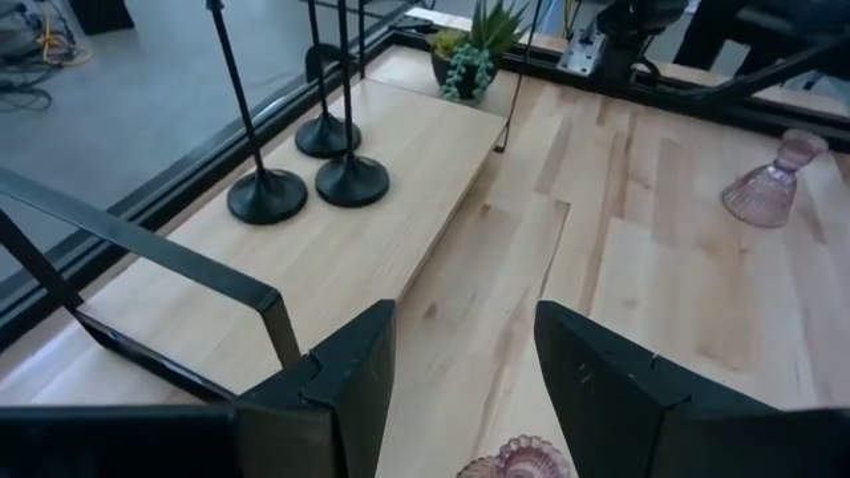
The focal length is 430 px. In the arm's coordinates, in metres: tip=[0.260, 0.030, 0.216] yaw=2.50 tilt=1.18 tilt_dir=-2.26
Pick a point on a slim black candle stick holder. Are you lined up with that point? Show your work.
Slim black candle stick holder: pixel (267, 197)
Where the gripper would land, going straight down: below the picture
Error right in the picture ~ -0.137 m
Error up in the picture ~ 0.241 m
Picture right, in the arm's axes = (cos(yaw), sin(yaw)) = (cos(2.50), sin(2.50)) = (-0.801, 0.598)
Picture up, in the arm's axes = (-sin(yaw), cos(yaw)) = (-0.598, -0.801)
Move = error right * picture right + error up * picture up = -0.137 * (-0.801, 0.598) + 0.241 * (-0.598, -0.801) = (-0.034, -0.275) m
New position = tip + move = (0.260, 0.030) + (-0.034, -0.275) = (0.226, -0.245) m
Length of the move = sqrt((-0.034)**2 + (-0.275)**2) = 0.277 m
Lined up (within 0.02 m)? 0.277 >= 0.02, so no
